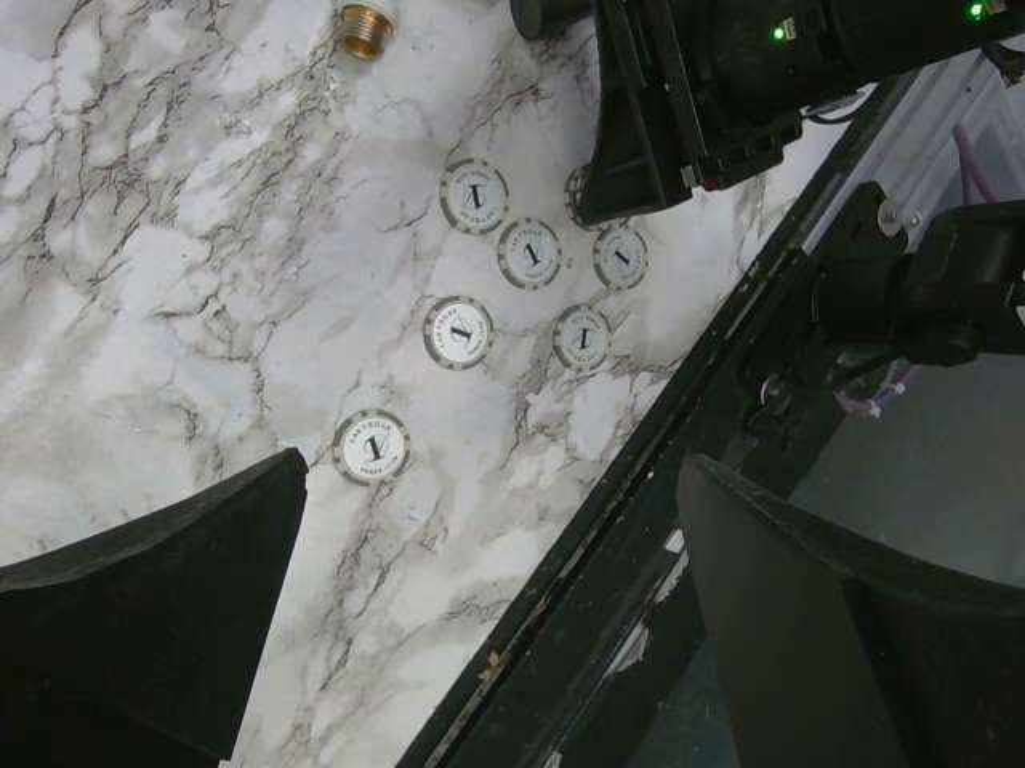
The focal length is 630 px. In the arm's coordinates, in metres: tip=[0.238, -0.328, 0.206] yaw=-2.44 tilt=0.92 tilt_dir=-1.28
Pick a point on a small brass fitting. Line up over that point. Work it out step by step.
Small brass fitting: pixel (364, 26)
Where the gripper would land: (331, 411)
Gap right in the image ≈ 0.011 m
Gap up in the image ≈ 0.178 m
Image right, in the arm's axes = (cos(yaw), sin(yaw)) = (cos(-2.44), sin(-2.44)) = (-0.764, -0.645)
Image up, in the arm's axes = (-sin(yaw), cos(yaw)) = (0.645, -0.764)
Move = gap right × image right + gap up × image up = 0.011 × (-0.764, -0.645) + 0.178 × (0.645, -0.764) = (0.106, -0.143) m
Target = tip + move = (0.238, -0.328) + (0.106, -0.143) = (0.344, -0.471) m
Distance to move = √(0.106² + (-0.143)²) = 0.178 m
Lined up before the move (within 0.02 m)? 0.178 ≥ 0.02, so no
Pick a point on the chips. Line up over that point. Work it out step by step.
Chips: pixel (460, 332)
Where the gripper would land: (331, 411)
Gap right in the image ≈ 0.068 m
Gap up in the image ≈ 0.041 m
Image right, in the arm's axes = (cos(yaw), sin(yaw)) = (cos(-2.44), sin(-2.44)) = (-0.764, -0.645)
Image up, in the arm's axes = (-sin(yaw), cos(yaw)) = (0.645, -0.764)
Move = gap right × image right + gap up × image up = 0.068 × (-0.764, -0.645) + 0.041 × (0.645, -0.764) = (-0.026, -0.075) m
Target = tip + move = (0.238, -0.328) + (-0.026, -0.075) = (0.212, -0.403) m
Distance to move = √((-0.026)² + (-0.075)²) = 0.079 m
Lined up before the move (within 0.02 m)? 0.079 ≥ 0.02, so no
